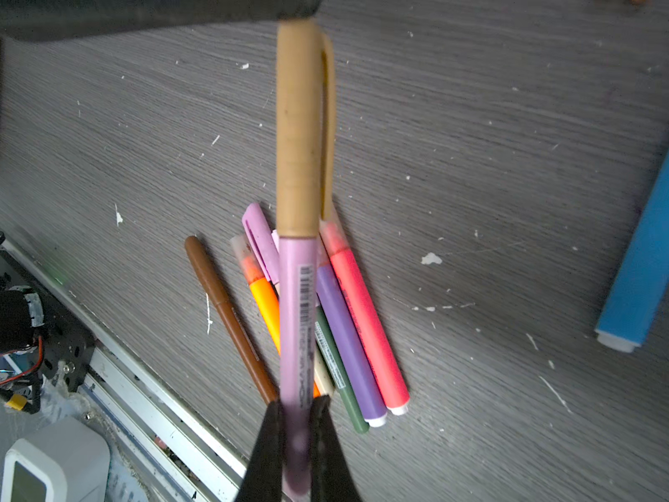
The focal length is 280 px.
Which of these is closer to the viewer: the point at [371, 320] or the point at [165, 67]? The point at [371, 320]
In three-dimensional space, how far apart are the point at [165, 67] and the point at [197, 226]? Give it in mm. Around 139 millimetres
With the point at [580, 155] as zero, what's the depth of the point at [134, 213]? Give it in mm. Around 80 millimetres
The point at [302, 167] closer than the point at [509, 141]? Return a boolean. True
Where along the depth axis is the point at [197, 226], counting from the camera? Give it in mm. Around 226 millimetres
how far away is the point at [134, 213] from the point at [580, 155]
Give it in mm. Around 326 millimetres
